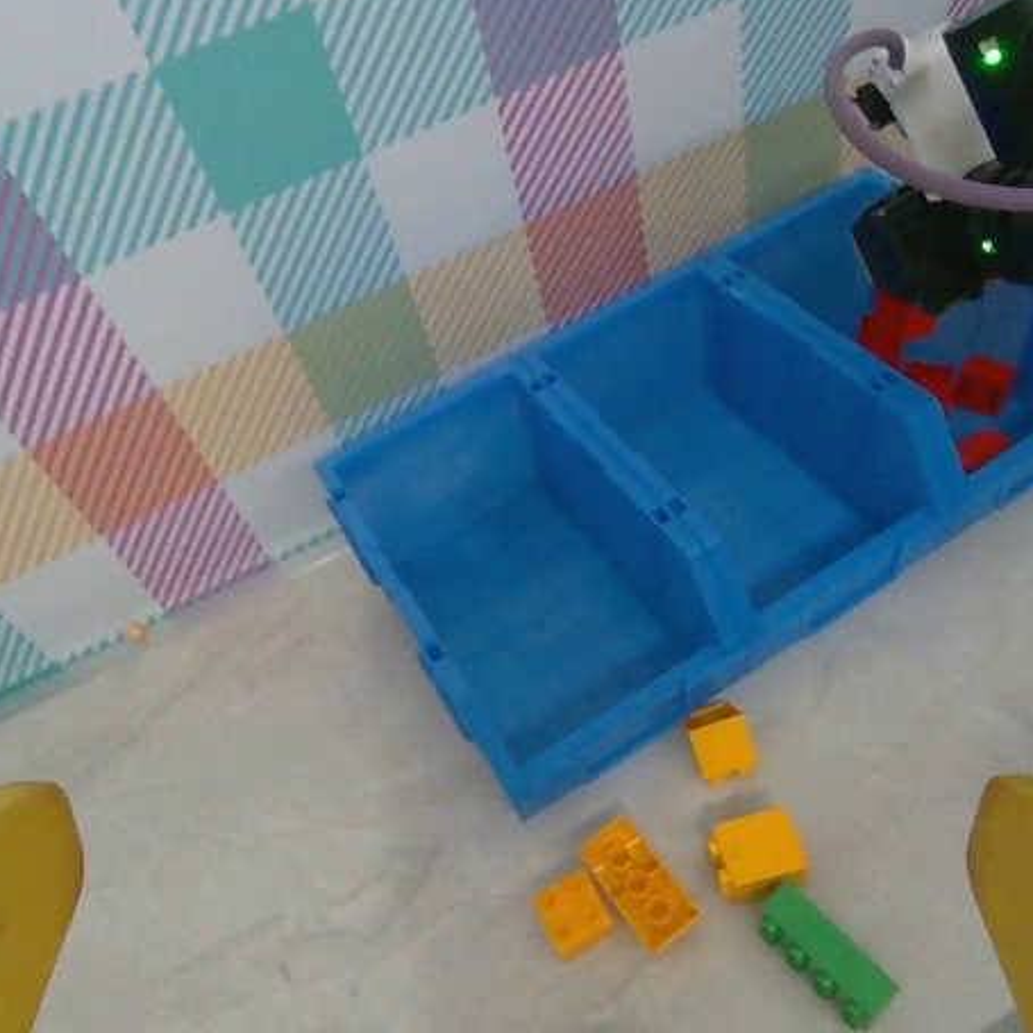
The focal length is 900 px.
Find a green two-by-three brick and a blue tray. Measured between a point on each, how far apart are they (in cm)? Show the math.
Green two-by-three brick: pixel (847, 977), depth ~ 39.9 cm
Blue tray: pixel (654, 498), depth ~ 49.1 cm
Offset across the image ~ 22.8 cm
Depth offset = 49.1 - 39.9 = 9.2 cm
Distance = sqrt(offset across the image**2 + depth offset**2) = sqrt(22.8**2 + 9.2**2) = 24.6 cm
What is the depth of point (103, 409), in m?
0.557
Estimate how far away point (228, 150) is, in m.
0.491
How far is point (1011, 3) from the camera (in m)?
0.324
